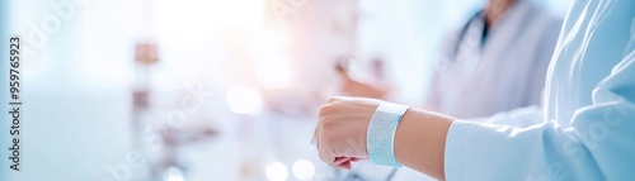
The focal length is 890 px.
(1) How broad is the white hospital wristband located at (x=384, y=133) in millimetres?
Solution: 26 mm
